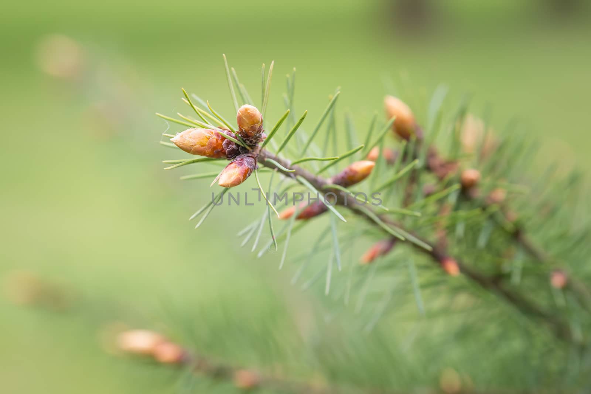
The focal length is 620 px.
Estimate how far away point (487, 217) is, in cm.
20.2
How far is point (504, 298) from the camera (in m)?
0.220
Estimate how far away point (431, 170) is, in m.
0.202
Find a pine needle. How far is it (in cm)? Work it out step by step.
Position in the image: (320, 123)
Edge pixels: (301, 155), (338, 91)
Apparent size = √((338 - 301)² + (155 - 91)²) = 74 px
Real size ≈ 1.9 cm
Depth = focal length · real size / apparent size = 620 · 1.9 / 74 = 15.9 cm
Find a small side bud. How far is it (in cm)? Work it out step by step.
Position in the image: (202, 142)
Edge pixels: (171, 138), (229, 147)
Apparent size = √((229 - 171)² + (147 - 138)²) = 59 px
Real size ≈ 1.4 cm
Depth = focal length · real size / apparent size = 620 · 1.4 / 59 = 14.7 cm
